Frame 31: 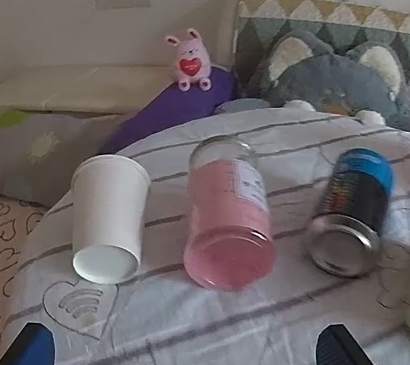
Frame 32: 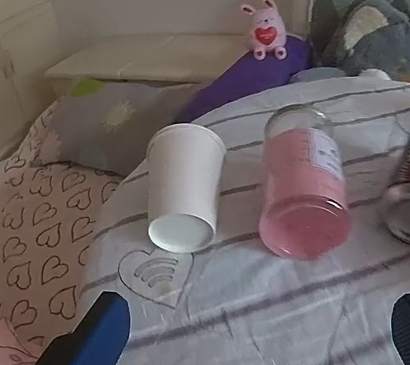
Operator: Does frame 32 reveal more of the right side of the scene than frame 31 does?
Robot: No.
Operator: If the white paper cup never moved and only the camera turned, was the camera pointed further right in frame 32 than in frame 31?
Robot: No.
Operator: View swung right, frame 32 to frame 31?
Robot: Yes.
